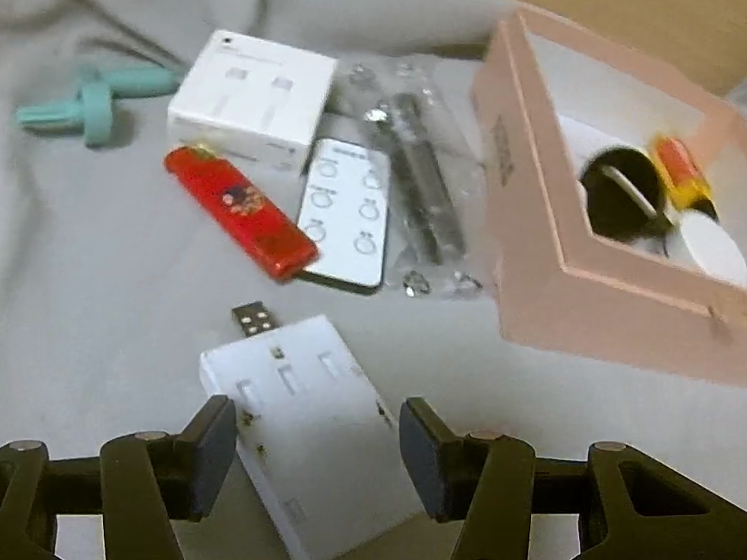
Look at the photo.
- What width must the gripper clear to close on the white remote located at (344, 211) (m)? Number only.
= 0.040
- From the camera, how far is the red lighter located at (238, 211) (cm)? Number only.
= 23.1
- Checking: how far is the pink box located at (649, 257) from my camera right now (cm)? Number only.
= 19.3
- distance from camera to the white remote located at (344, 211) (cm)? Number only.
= 25.2
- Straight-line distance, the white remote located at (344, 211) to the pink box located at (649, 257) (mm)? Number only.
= 130
